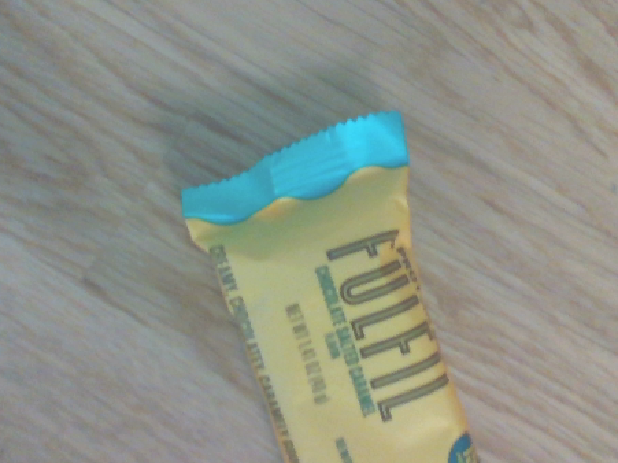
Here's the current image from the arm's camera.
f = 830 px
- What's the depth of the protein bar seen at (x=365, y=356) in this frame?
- I'd estimate 8in.
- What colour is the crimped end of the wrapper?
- The crimped end is bright turquoise blue.
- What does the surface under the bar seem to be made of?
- Wood or wood-look laminate.
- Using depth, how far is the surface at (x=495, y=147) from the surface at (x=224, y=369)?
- Close to 4in.
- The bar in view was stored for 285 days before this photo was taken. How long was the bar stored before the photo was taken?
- 285 days
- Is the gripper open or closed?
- Can't tell; no gripper is visible.
